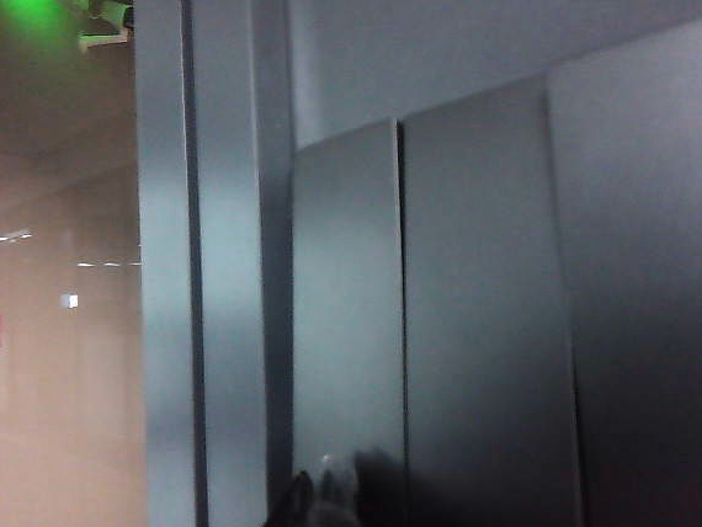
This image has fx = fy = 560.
Operator: Compute the depth of the surface at <463, 414> in camera coordinates.
(a) 8.5 centimeters
(b) 5.0 centimeters
Robot: a
Operator: Compute the depth of the surface at <373, 249> in camera coordinates.
(a) 9.6 centimeters
(b) 19.0 centimeters
(c) 2.4 centimeters
(d) 4.8 centimeters
Robot: a
Operator: Compute the depth of the surface at <452, 124> in camera coordinates.
(a) 8.9 centimeters
(b) 6.1 centimeters
Robot: a
Operator: Compute the depth of the surface at <589, 436> in camera coordinates.
(a) 3.5 centimeters
(b) 7.5 centimeters
(c) 2.4 centimeters
(d) 5.1 centimeters
Robot: b
Operator: Compute the depth of the surface at <451, 150> in camera coordinates.
(a) 16.0 centimeters
(b) 8.9 centimeters
(c) 4.9 centimeters
Robot: b
Operator: Compute the depth of the surface at <526, 127> in camera coordinates.
(a) 8.2 centimeters
(b) 3.9 centimeters
Robot: a
Operator: what's the real distance the surface at <589, 436> to the surface at <451, 150>
(a) 7.8 centimeters
(b) 13.0 centimeters
(c) 4.6 centimeters
Robot: c
Operator: What's the as-the-crow-flies distance from the surface at <313, 506> to the surface at <526, 127>?
(a) 3.5 centimeters
(b) 6.4 centimeters
Robot: b
